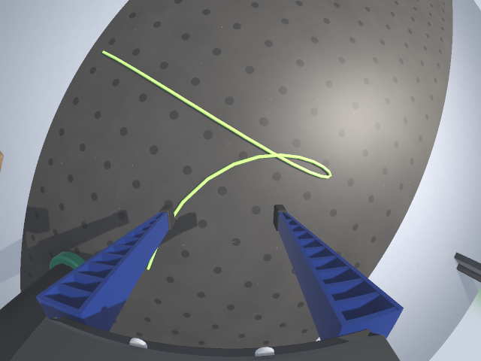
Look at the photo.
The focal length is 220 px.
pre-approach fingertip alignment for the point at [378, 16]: 254 millimetres right; 287 millimetres up
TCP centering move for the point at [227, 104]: 0 millimetres right; 98 millimetres up
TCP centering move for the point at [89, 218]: 191 millimetres left; 40 millimetres down
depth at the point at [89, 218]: 242 millimetres
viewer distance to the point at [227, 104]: 243 millimetres
